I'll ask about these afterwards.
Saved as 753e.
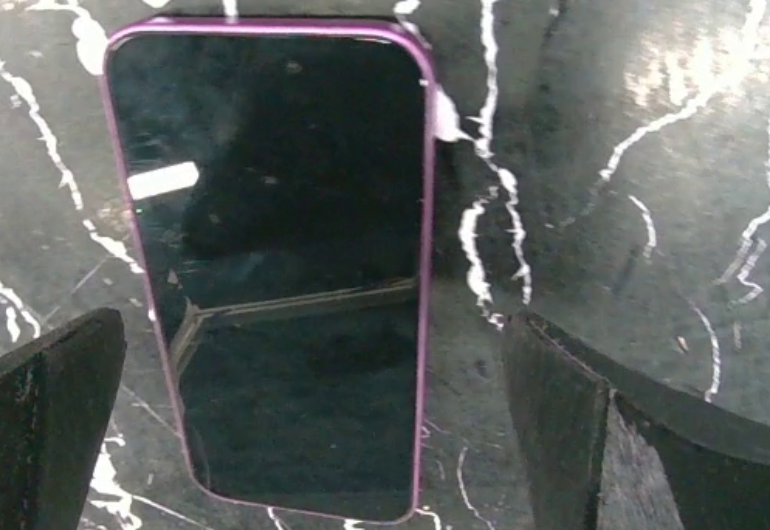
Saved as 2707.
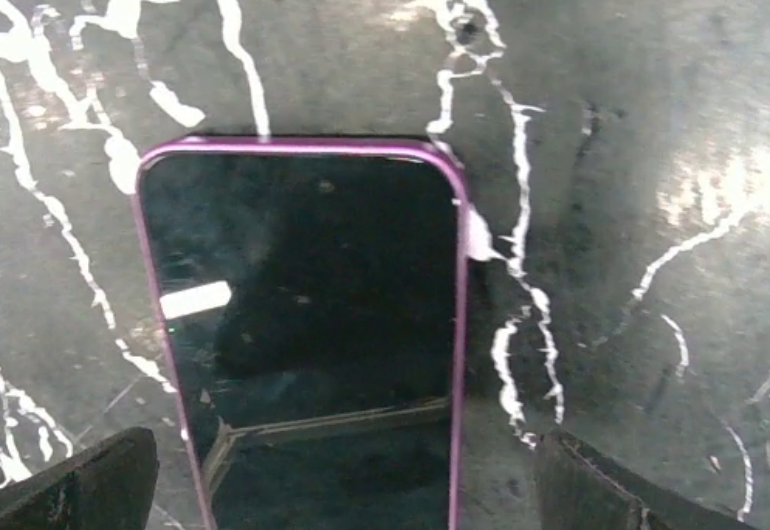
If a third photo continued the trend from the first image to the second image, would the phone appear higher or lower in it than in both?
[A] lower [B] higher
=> [A] lower
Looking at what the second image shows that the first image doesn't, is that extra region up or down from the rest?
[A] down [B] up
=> [B] up
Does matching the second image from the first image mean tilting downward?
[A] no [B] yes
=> [A] no
